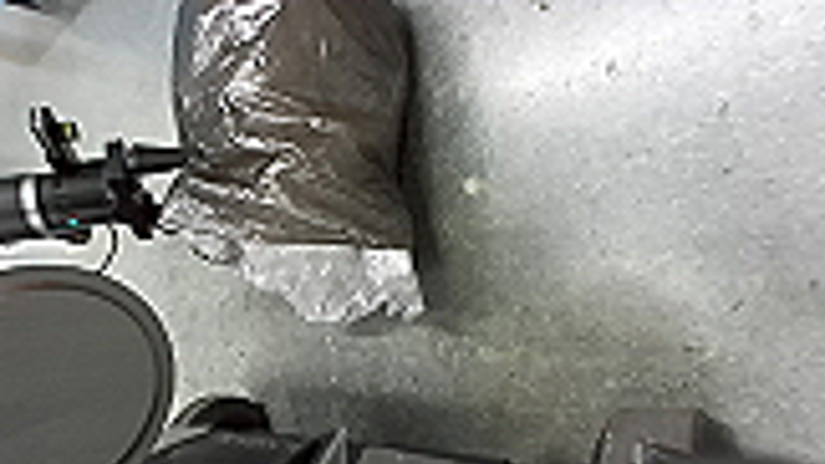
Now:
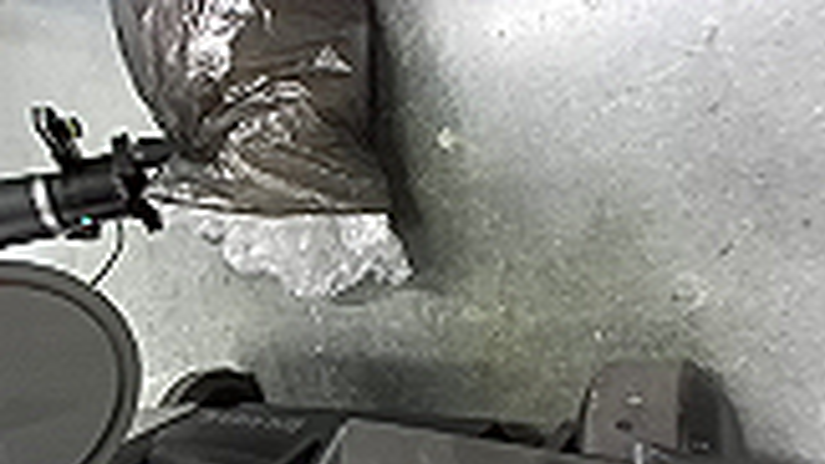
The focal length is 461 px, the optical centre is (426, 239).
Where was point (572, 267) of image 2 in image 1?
[588, 314]
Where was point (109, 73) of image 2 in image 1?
[152, 105]
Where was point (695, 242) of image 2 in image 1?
[707, 296]
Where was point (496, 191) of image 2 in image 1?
[517, 237]
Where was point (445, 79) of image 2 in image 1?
[474, 131]
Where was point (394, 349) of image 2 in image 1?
[408, 385]
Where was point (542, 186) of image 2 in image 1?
[561, 235]
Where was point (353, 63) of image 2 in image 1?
[389, 108]
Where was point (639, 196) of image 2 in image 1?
[654, 249]
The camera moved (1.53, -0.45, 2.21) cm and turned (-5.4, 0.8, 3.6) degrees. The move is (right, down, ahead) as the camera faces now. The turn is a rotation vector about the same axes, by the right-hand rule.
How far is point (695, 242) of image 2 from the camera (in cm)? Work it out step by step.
In image 1: (707, 296)
Lens distortion: small
Without the rotation = (707, 296) rotated by (5.4, -0.8, -3.6) degrees = (698, 235)
Disparity in y = 235 − 242 = -7 px, too small to triangulate
Estimated depth ≈ 32.0 cm
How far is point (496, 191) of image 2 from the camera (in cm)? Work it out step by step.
In image 1: (517, 237)
Lens distortion: small
Without the rotation = (517, 237) rotated by (5.4, -0.8, -3.6) degrees = (509, 188)
Disparity in x = 509 − 496 = 13 px
Pixels from centre = 509 − 426 = 83 px
Depth = (focal length × move right − pixels from centre × move ahead) / disparity = (461 × 1.53 − 83 × 2.21) / 13 = (705.33 − 183.43) / 13 = 521.9 / 13 = 40.1 cm
